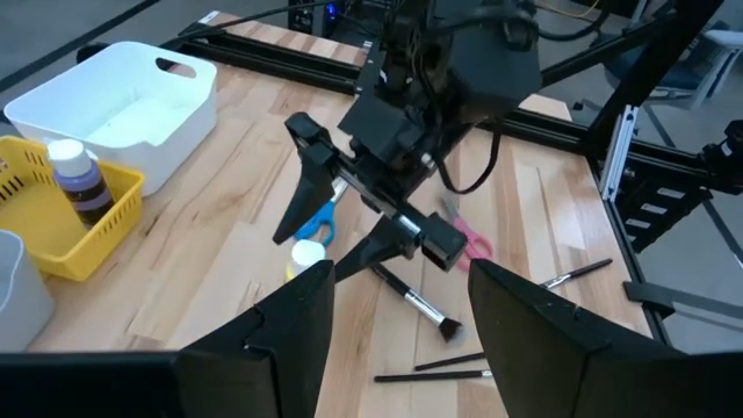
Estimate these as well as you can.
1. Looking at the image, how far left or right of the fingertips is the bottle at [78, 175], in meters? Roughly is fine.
left: 0.27 m
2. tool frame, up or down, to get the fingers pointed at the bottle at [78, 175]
down
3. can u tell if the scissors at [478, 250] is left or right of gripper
right
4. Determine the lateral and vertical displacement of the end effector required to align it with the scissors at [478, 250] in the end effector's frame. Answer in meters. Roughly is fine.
right: 0.12 m; down: 0.15 m
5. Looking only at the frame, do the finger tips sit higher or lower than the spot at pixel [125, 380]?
higher
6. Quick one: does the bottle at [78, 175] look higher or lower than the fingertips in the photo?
higher
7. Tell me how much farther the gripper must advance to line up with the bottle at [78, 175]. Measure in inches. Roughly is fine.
~9 in
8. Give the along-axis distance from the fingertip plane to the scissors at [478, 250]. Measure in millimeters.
~324 mm
